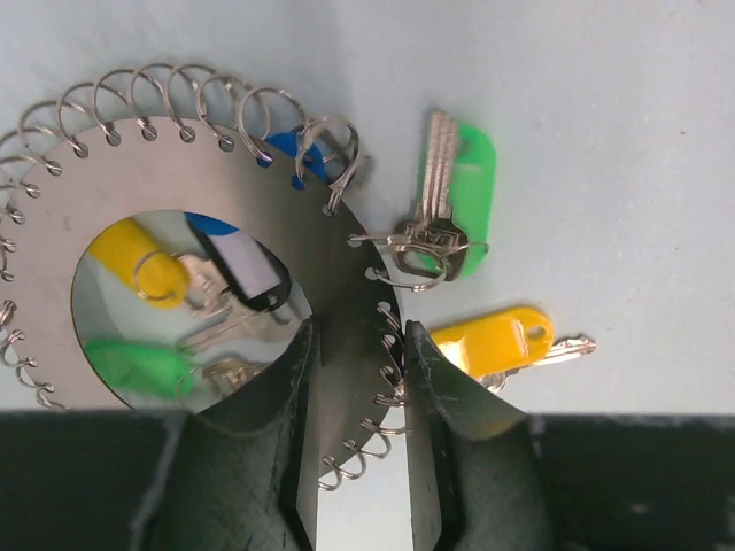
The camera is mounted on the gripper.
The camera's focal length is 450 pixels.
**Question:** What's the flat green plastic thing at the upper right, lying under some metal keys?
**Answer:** a key tag

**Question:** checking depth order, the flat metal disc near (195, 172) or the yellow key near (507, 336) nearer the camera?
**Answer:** Should be the flat metal disc.

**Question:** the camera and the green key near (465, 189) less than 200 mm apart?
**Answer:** Yes

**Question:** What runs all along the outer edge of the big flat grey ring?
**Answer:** small holes with wire loops through them

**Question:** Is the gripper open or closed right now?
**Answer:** slightly open

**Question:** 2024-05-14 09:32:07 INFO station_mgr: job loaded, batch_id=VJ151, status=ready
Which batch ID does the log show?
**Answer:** The log shows batch ID VJ151.

